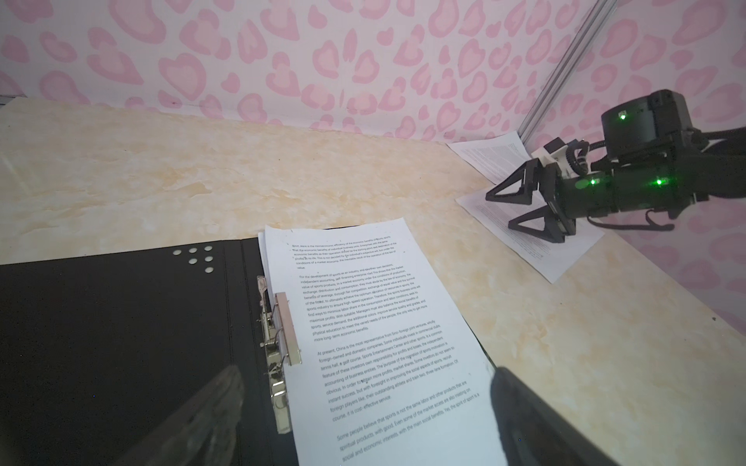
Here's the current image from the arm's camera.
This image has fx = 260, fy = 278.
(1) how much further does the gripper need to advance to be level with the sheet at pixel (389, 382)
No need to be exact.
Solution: ~10 centimeters
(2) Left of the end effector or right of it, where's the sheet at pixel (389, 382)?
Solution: right
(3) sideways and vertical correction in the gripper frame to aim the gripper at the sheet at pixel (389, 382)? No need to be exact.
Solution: right 3 centimeters, down 14 centimeters
